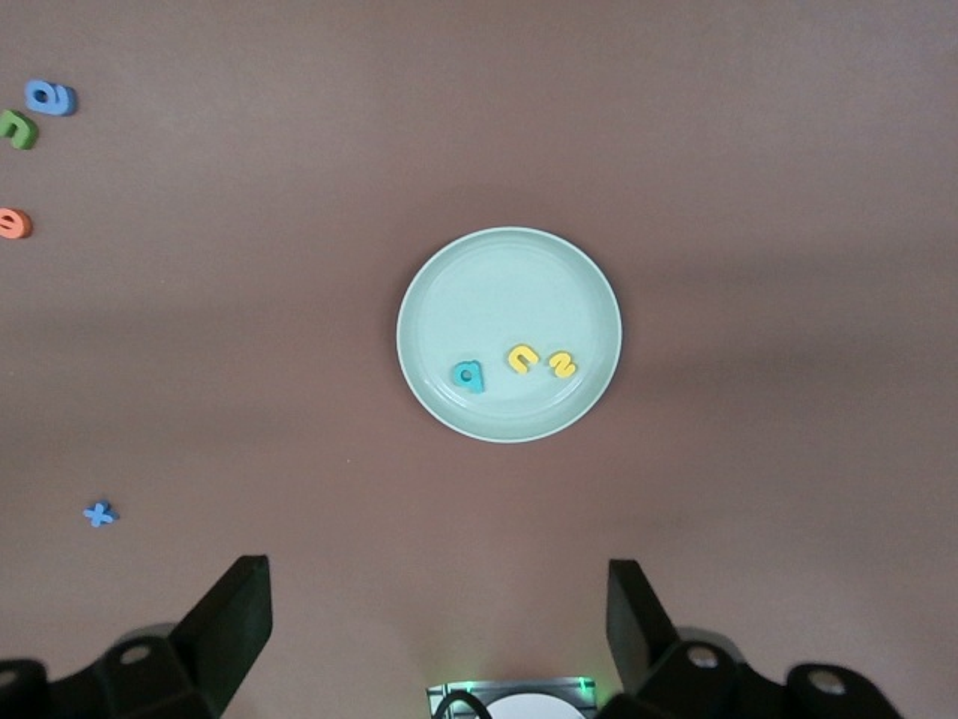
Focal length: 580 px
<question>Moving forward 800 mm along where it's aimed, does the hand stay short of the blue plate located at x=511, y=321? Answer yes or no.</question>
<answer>no</answer>
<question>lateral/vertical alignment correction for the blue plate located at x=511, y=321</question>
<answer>40 mm to the right, then 54 mm up</answer>
